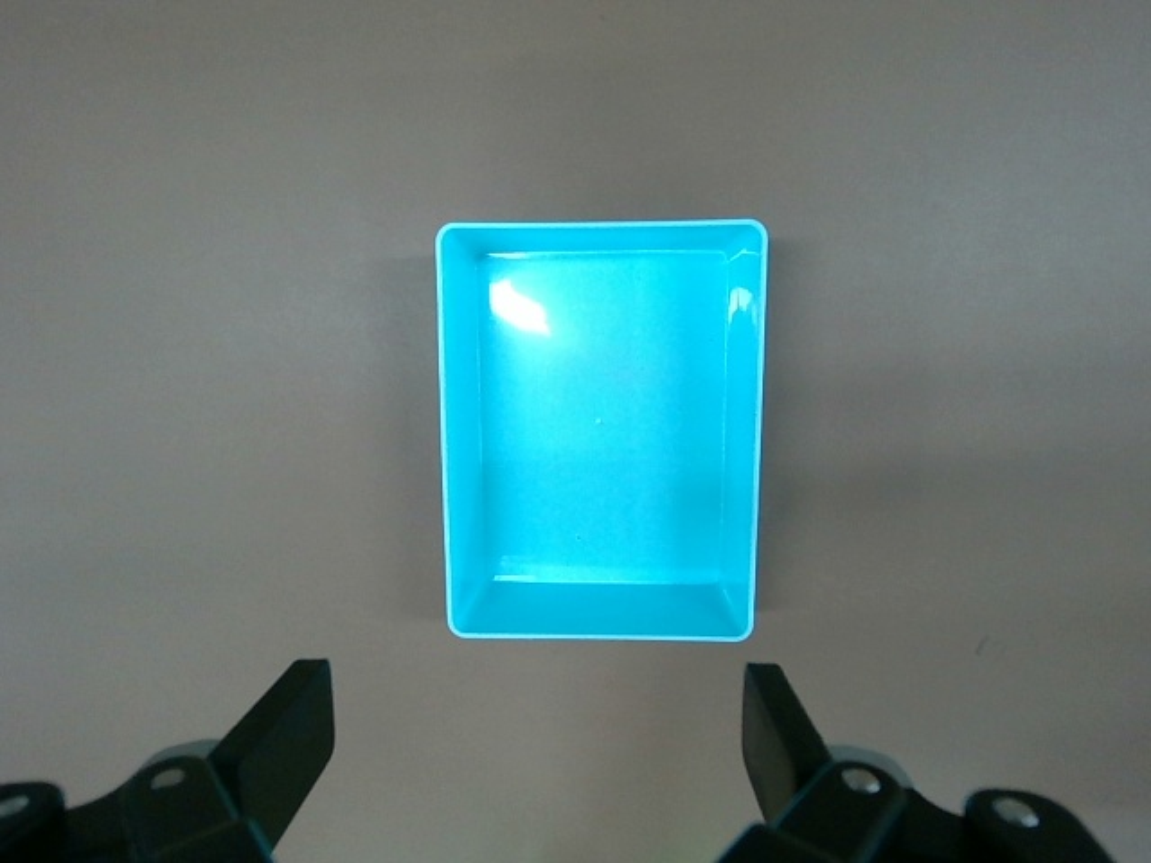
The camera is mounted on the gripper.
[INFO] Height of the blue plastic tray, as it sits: 3.4 in
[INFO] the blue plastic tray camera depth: 24.5 in
